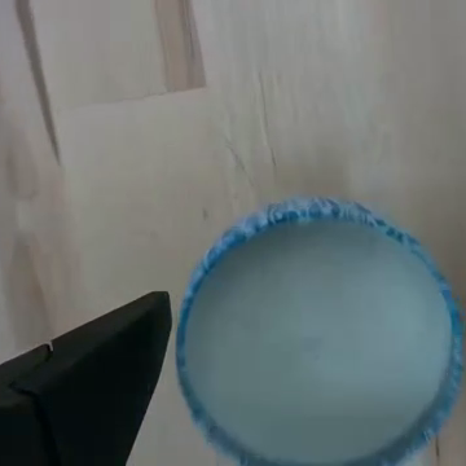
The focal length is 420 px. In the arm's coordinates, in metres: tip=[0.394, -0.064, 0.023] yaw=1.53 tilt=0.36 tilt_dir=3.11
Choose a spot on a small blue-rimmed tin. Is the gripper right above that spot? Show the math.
Small blue-rimmed tin: at (417, 438)
Going straight down, the gripper lands at: (323, 309)
Offset right in the picture: about 0.015 m
Offset up in the picture: about -0.019 m
Picture right, in the arm's axes = (cos(yaw), sin(yaw)) = (cos(1.53), sin(1.53)) = (0.041, 0.999)
Picture up, in the arm's axes = (-sin(yaw), cos(yaw)) = (-0.999, 0.041)
Move = offset right * picture right + offset up * picture up = 0.015 * (0.041, 0.999) + (-0.019) * (-0.999, 0.041) = (0.020, 0.014) m
Target = tip + move = (0.394, -0.064) + (0.020, 0.014) = (0.414, -0.050) m
Distance to move = sqrt(0.020^2 + 0.014^2) = 0.024 m
Lined up (within 0.02 m)? 0.024 >= 0.02, so no
